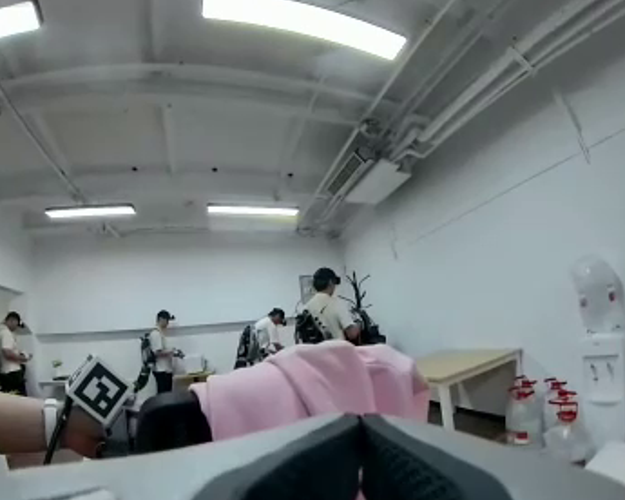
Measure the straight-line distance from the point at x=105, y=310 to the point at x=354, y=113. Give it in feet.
16.3 feet

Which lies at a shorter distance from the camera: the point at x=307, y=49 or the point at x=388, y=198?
The point at x=307, y=49

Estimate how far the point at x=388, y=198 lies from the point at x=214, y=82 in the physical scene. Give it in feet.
9.1 feet

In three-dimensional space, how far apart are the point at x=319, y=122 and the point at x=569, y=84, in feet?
8.7 feet

